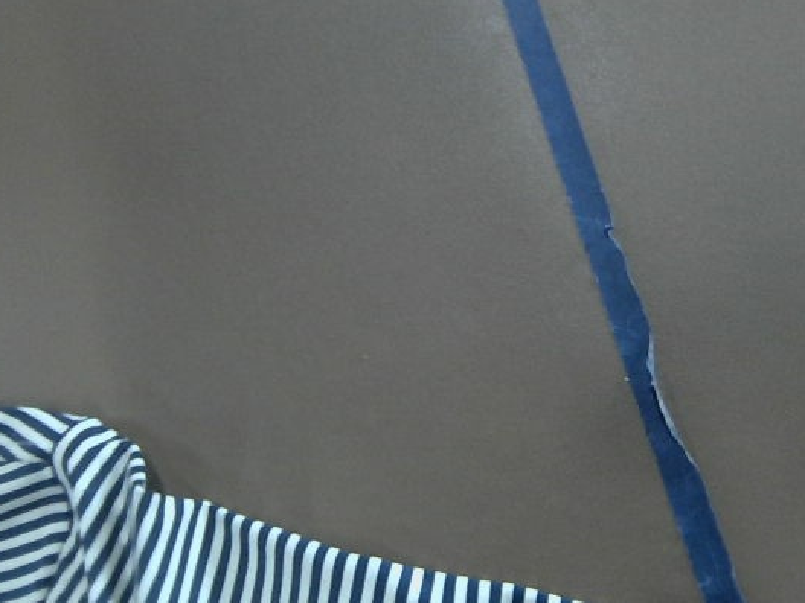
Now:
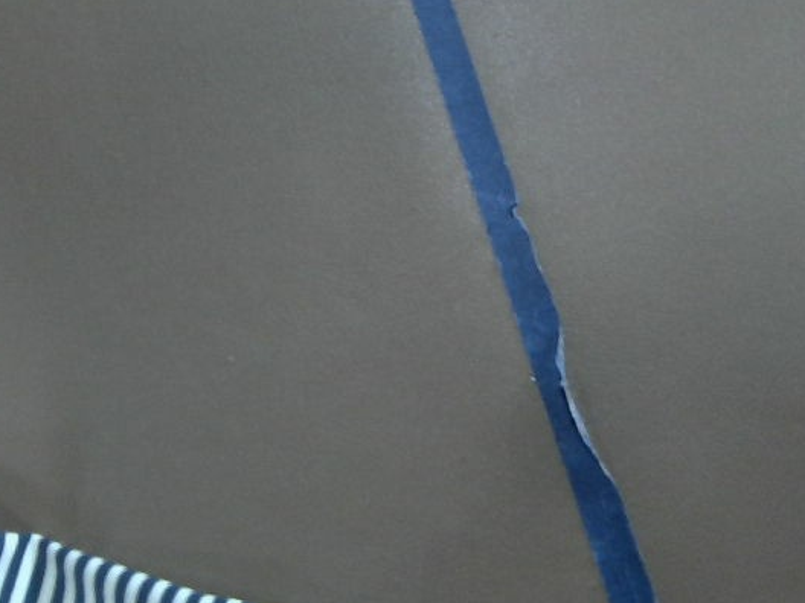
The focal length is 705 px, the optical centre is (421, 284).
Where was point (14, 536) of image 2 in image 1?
[190, 502]
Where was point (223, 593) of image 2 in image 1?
[363, 552]
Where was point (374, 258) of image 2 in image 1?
[486, 272]
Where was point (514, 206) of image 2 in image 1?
[609, 228]
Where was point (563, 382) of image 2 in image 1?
[653, 382]
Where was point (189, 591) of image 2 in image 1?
[337, 550]
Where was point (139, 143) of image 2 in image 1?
[281, 172]
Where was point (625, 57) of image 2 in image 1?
[710, 95]
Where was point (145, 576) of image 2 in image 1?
[300, 537]
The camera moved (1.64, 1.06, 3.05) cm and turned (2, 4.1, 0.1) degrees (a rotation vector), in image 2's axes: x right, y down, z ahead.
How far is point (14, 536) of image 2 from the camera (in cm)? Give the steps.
Same point in image 1: (190, 502)
Lens distortion: small
Without the rotation = (190, 502) rotated by (-2, -4.1, -0.1) degrees = (130, 536)
Shift in x = 130 − 14 = 116 px
Pixels from centre = 130 − 421 = -291 px
Depth = (focal length × move right − pixels from centre × move ahead) ÷ shift = (705 × 1.64 − (-291) × 3.05) ÷ 116 = (1156.2 − (-887.55)) ÷ 116 = 2043.75 ÷ 116 = 17.6 cm
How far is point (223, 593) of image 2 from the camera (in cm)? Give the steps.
Same point in image 1: (363, 552)
Lens distortion: small
Without the rotation = (363, 552) rotated by (-2, -4.1, -0.1) degrees = (311, 583)
Shift in x = 311 − 223 = 88 px
Pixels from centre = 311 − 421 = -110 px
Depth = (focal length × move right − pixels from centre × move ahead) ÷ shift = (705 × 1.64 − (-110) × 3.05) ÷ 88 = (1156.2 − (-335.5)) ÷ 88 = 1491.7 ÷ 88 = 17.0 cm
